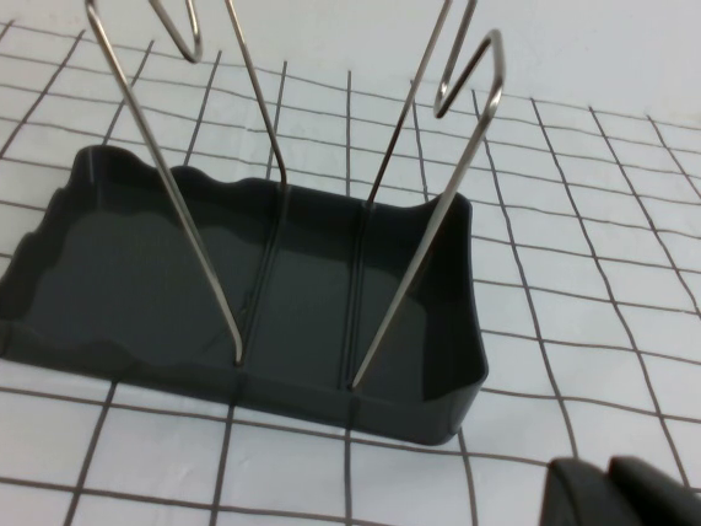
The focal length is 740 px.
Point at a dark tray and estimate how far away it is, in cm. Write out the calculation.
Location: (101, 296)
Endpoints: (11, 259), (477, 324)
Apparent size = sqrt((477 - 11)**2 + (324 - 259)**2) = 471 px
Actual size ~ 21.9 cm
Depth = focal length * actual size / apparent size = 740 * 21.9 / 471 = 34.4 cm
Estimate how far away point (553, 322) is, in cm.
40.4
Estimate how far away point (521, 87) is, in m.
0.60
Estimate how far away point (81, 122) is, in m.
0.47
